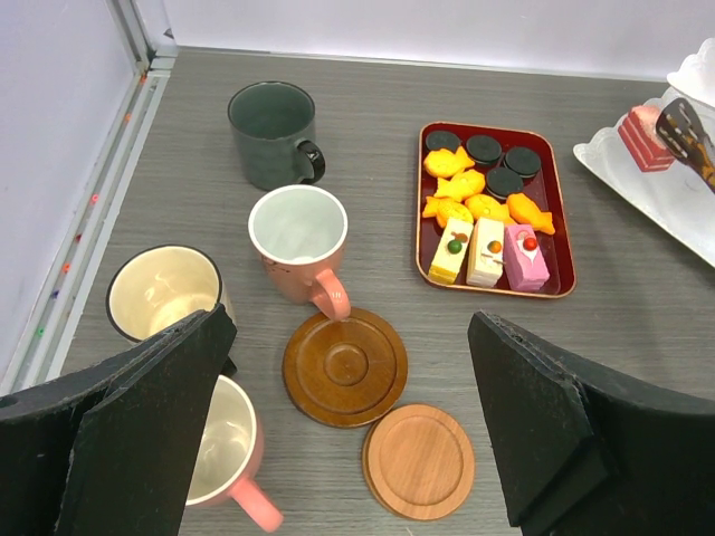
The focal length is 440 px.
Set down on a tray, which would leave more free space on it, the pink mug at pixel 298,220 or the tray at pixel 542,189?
the pink mug
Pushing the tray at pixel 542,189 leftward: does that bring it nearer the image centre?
yes
